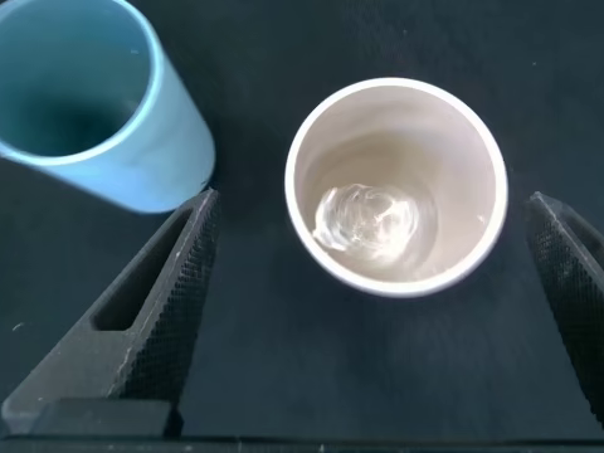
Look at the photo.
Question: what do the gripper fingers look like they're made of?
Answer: they look like they're made of dark textured plastic or rubber.

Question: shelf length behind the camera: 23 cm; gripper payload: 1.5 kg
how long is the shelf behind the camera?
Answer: the shelf behind the camera is 23 cm long.

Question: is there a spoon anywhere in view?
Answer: no, there's no spoon

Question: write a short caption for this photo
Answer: two cups sit on a dark surface in front of a robot gripper.

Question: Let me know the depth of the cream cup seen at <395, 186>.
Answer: 8.7 in

